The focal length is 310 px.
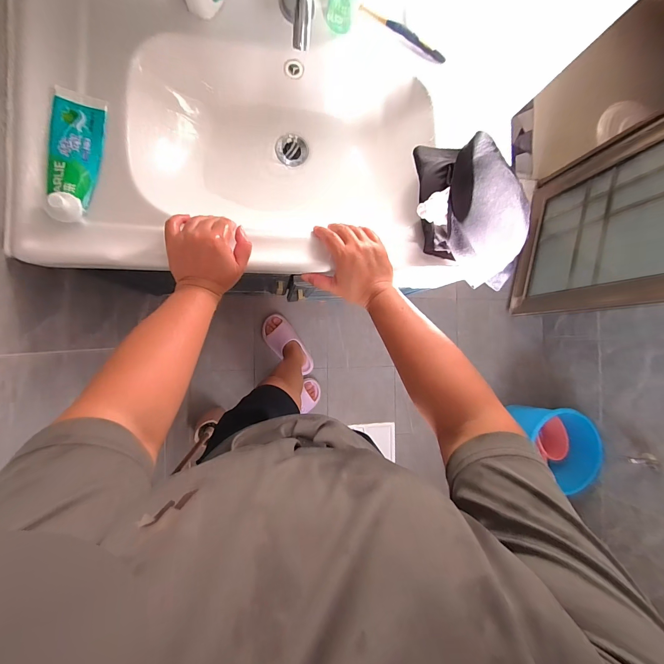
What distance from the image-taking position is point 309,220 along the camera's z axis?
61.2 centimetres

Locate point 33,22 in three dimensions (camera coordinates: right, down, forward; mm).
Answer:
(-380, -395, 400)

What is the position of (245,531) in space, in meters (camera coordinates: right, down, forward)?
(-0.049, 0.113, 0.178)

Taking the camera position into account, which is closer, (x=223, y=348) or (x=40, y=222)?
(x=40, y=222)

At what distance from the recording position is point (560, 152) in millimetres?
1447

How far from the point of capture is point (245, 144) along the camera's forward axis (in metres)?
0.556

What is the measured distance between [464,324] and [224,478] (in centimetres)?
136.0

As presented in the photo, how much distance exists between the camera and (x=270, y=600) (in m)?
0.156

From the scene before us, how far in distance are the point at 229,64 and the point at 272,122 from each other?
0.098 m

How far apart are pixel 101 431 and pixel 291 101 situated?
0.584m

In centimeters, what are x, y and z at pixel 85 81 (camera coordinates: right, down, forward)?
(-33.5, -34.1, 42.6)

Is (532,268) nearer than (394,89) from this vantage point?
No

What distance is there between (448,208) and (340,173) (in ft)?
0.793

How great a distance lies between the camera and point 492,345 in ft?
4.644

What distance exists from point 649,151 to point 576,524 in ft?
5.459

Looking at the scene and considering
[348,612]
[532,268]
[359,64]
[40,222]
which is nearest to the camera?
[348,612]

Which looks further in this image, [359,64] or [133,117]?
[359,64]

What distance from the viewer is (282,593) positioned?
0.160 meters

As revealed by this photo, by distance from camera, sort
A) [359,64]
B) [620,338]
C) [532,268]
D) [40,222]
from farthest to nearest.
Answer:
[532,268] → [620,338] → [359,64] → [40,222]

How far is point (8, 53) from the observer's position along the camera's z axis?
1.247 ft

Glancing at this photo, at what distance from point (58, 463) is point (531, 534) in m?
0.317

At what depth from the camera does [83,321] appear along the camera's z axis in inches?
21.02

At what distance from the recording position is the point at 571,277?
1.185 meters
